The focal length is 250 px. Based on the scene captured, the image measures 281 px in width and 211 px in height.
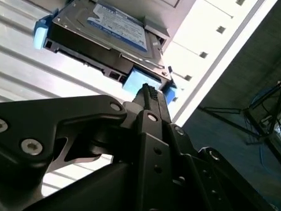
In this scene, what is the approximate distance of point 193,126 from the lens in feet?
4.63

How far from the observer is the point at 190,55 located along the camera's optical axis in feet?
1.16

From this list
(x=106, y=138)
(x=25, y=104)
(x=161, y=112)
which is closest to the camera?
(x=25, y=104)

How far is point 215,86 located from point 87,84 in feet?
3.34

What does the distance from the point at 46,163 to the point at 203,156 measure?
0.07 metres

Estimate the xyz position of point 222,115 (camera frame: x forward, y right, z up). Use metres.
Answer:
(1.294, 0.425, -0.055)

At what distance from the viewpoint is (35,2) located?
30.5 centimetres

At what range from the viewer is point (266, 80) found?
127.7 centimetres

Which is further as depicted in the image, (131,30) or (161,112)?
(131,30)

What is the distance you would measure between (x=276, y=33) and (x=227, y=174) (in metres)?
1.24

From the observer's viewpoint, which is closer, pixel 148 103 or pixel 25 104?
pixel 25 104

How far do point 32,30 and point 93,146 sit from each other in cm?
27.5

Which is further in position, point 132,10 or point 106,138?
point 132,10

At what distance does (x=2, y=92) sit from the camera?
0.37 metres

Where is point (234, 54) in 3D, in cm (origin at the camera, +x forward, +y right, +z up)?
(35.6, 13.2, 7.1)

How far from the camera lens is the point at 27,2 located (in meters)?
0.31

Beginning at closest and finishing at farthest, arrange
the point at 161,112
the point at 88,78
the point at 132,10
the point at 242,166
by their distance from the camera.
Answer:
the point at 161,112, the point at 132,10, the point at 88,78, the point at 242,166

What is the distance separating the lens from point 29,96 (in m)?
0.38

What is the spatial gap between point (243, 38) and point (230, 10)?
0.04 meters

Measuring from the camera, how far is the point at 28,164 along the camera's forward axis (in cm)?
6.9

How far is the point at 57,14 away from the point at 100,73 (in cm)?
17.1

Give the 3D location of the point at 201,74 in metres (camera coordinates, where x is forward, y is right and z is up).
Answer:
(0.370, 0.090, 0.045)

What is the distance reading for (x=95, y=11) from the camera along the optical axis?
24.4 centimetres
